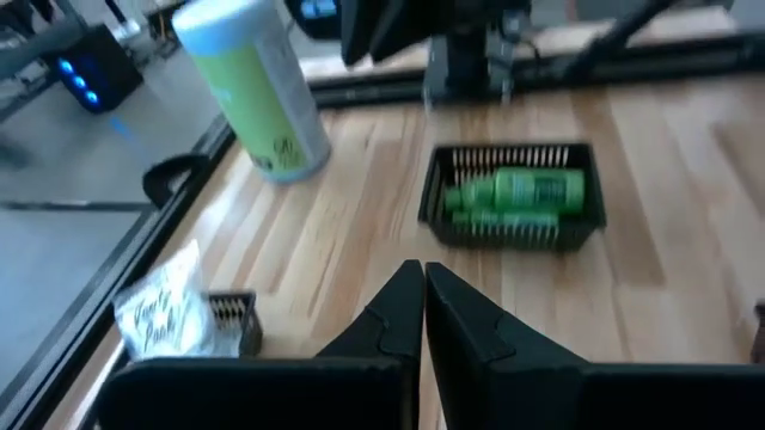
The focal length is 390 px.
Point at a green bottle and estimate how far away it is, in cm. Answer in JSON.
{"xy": [545, 190], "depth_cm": 36.6}
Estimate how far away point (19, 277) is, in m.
1.945
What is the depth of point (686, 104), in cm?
46.1
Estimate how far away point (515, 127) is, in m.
0.501
